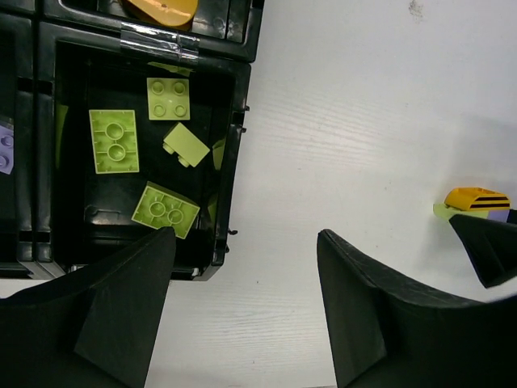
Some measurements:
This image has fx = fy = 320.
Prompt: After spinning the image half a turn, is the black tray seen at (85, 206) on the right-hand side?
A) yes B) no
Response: A

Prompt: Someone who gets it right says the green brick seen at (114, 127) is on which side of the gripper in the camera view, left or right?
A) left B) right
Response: A

